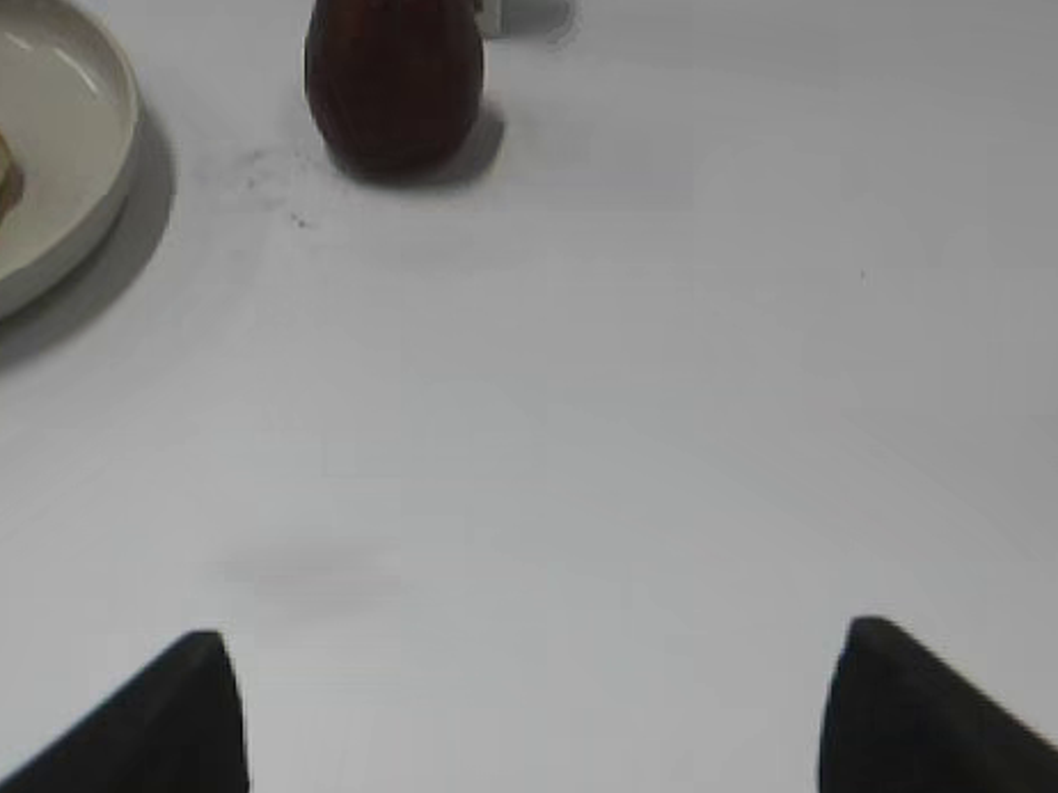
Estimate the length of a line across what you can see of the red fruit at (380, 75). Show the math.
Actual size ≈ 7.2 cm
Endpoints: (305, 75), (482, 75)
Size in pixels = 482 - 305 = 177 px
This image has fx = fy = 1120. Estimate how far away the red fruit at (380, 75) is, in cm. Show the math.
Depth = focal length * actual size / size in pixels = 1120 * 7.2 / 177 = 45.6 cm
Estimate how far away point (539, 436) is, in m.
0.43
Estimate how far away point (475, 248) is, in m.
0.49
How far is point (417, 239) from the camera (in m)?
0.49
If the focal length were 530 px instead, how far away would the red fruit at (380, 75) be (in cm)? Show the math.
Depth = focal length * actual size / size in pixels = 530 * 7.2 / 177 = 21.6 cm
